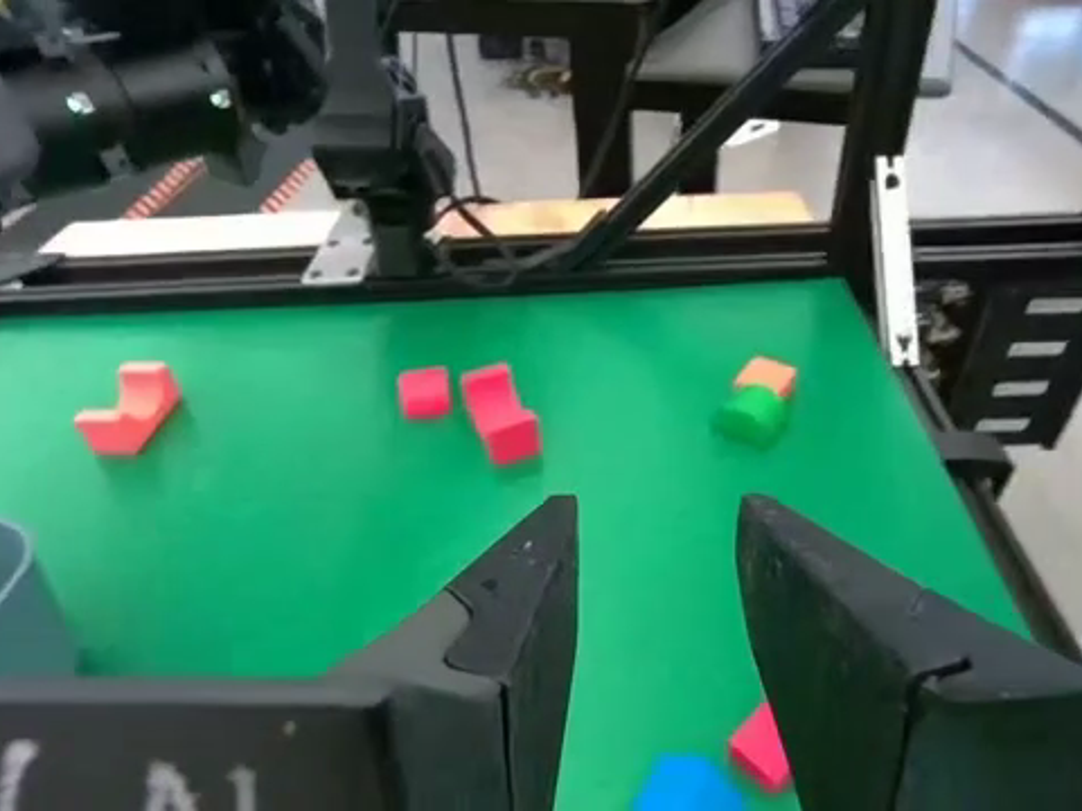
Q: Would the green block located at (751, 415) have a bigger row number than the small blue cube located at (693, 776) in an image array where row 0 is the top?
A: no
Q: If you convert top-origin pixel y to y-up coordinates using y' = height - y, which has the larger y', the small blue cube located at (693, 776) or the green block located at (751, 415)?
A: the green block
